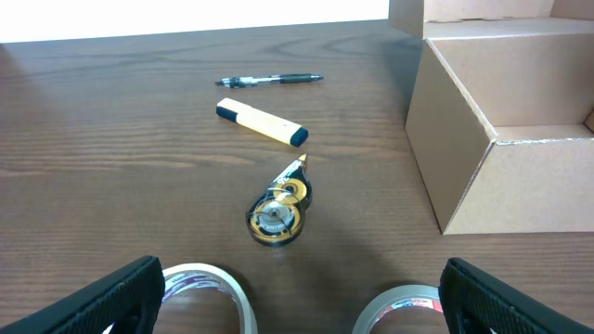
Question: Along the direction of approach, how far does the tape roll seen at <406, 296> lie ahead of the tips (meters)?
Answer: approx. 0.072m

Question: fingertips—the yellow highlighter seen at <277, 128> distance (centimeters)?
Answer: approx. 23.8cm

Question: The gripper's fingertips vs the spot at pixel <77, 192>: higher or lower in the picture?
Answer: lower

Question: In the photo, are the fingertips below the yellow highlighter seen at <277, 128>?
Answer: yes

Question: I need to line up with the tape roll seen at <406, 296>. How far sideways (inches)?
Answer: right 2.9in

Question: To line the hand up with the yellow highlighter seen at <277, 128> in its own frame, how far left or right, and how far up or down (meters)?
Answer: left 0.024m, down 0.032m

